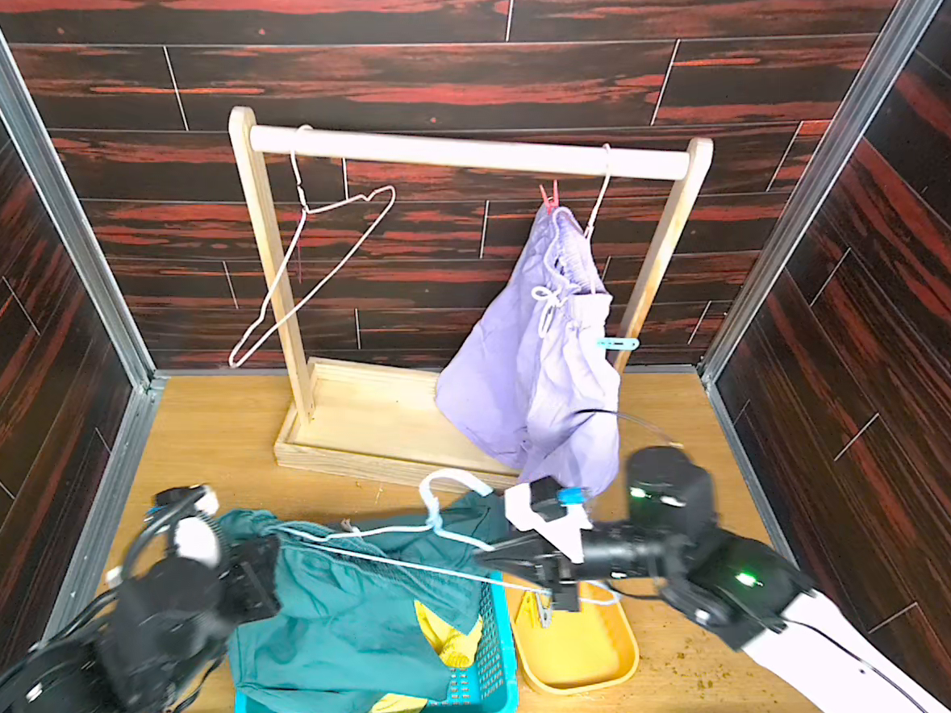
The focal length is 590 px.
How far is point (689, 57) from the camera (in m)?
0.796
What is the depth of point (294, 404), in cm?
108.9
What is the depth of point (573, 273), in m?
0.850
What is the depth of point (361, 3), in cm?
74.1
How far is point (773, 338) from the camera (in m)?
1.058
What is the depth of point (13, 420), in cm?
85.7
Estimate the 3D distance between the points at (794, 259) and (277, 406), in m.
0.961
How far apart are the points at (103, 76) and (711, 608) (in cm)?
97.6
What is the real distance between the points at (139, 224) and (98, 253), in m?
0.106
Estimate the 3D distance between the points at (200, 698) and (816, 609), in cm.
51.5
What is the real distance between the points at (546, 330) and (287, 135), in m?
0.407
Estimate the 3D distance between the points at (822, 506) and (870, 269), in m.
0.361
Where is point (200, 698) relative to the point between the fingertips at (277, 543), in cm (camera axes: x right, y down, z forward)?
-4.0, 11.0, -13.1
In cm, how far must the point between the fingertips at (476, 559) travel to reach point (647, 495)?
19.0
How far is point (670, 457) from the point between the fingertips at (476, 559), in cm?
21.5
